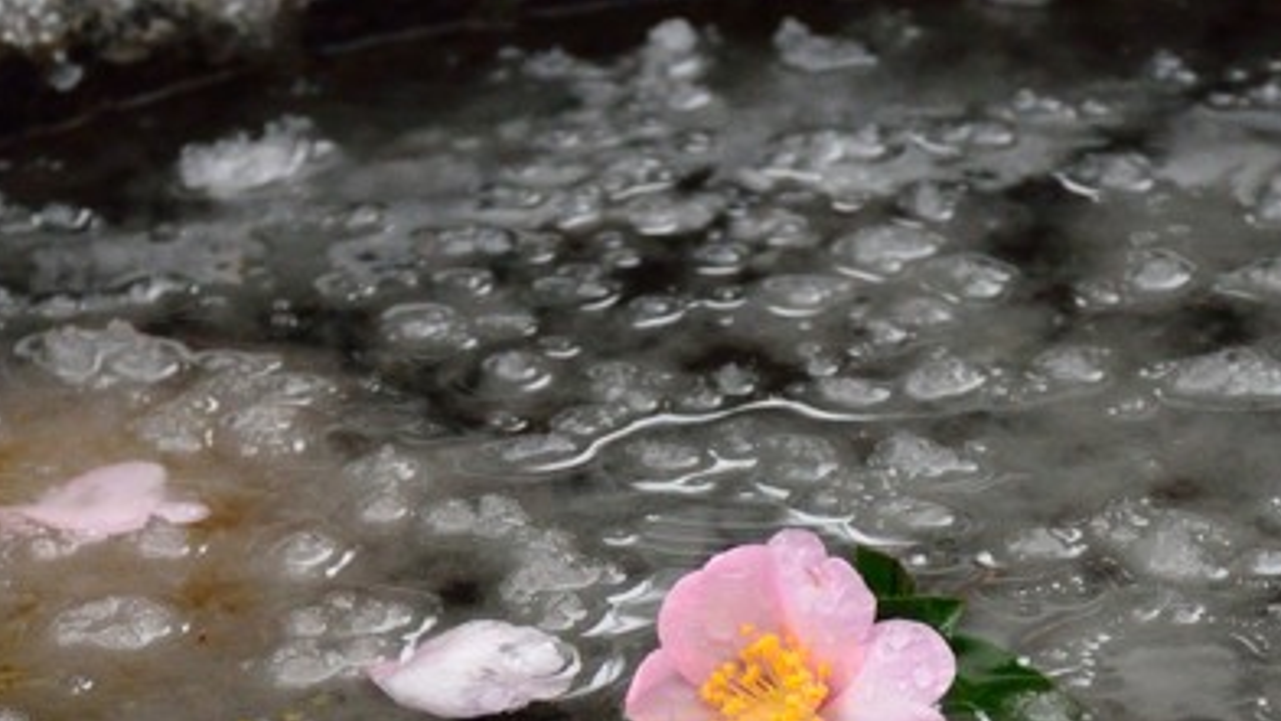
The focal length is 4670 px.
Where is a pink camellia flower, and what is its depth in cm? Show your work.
Pixel: (783, 673)
Endpoints: (627, 686), (946, 660)
Apparent span = sqrt((946 - 627)^2 + (686 - 660)^2) = 320 px
Actual span: about 6.0 cm
Distance from the camera = focal length * actual span / apparent span = 4670 * 6.0 / 320 = 87.6 cm
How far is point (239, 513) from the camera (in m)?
0.950
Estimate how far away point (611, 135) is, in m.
1.078
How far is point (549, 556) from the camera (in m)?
0.931
